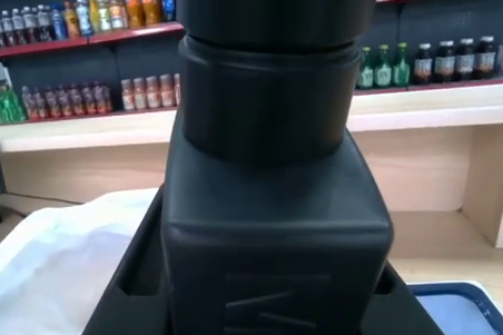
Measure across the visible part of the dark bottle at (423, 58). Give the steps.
Actual size ≈ 16.9 cm
Edge pixels: (421, 83), (425, 43)
Apparent size = sqrt((425 - 421)^2 + (83 - 43)^2) = 40 px
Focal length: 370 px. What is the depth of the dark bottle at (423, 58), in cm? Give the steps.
Depth = focal length * actual size / apparent size = 370 * 16.9 / 40 = 156.3 cm
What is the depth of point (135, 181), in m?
0.644
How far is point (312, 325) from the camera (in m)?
0.066
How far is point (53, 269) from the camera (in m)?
0.380
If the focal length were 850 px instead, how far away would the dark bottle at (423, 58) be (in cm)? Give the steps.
Depth = focal length * actual size / apparent size = 850 * 16.9 / 40 = 359.1 cm
